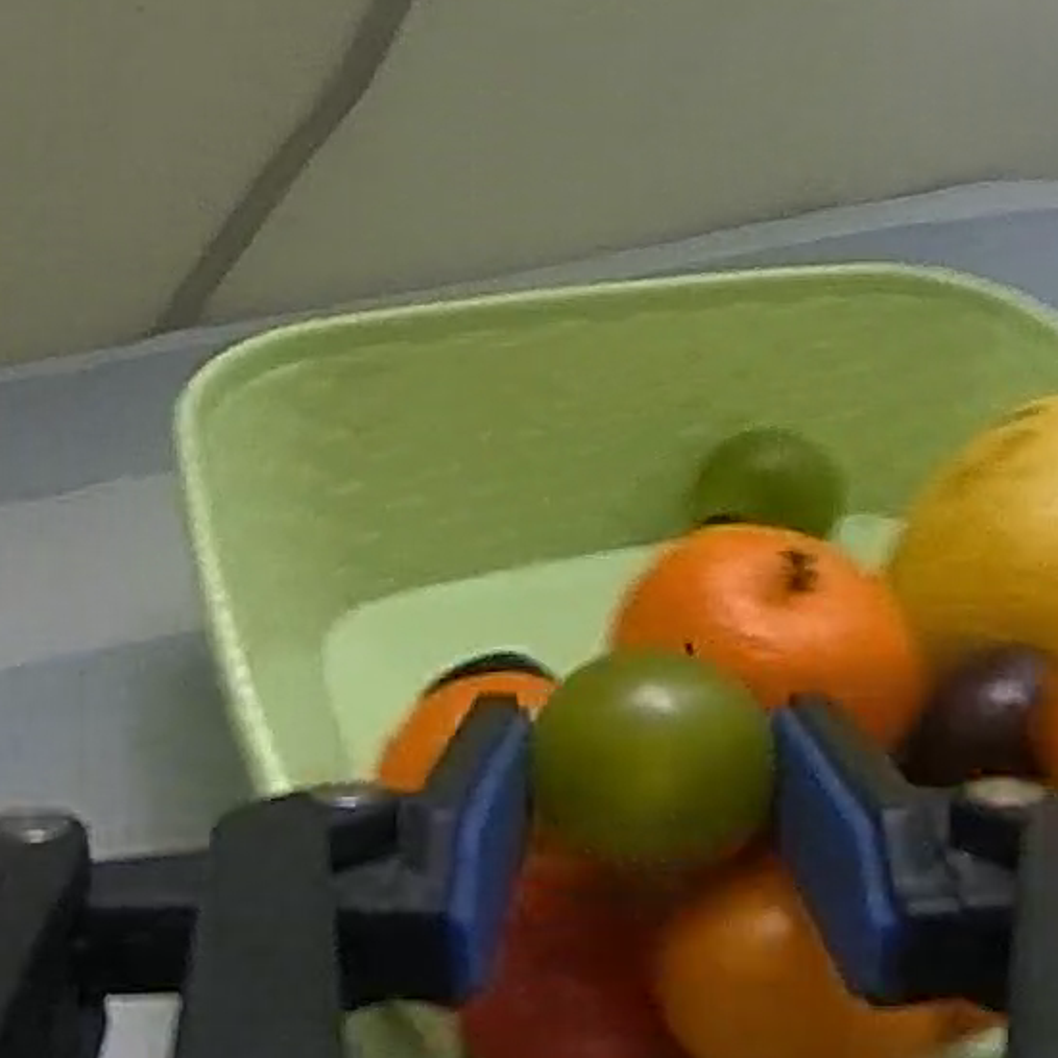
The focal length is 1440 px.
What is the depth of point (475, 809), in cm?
11.9
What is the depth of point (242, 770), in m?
0.222
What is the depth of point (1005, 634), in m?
0.202
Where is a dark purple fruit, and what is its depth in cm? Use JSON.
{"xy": [976, 726], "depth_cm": 17.8}
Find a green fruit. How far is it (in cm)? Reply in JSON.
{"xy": [655, 761], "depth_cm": 14.3}
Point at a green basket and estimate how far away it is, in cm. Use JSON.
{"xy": [409, 494], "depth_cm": 26.1}
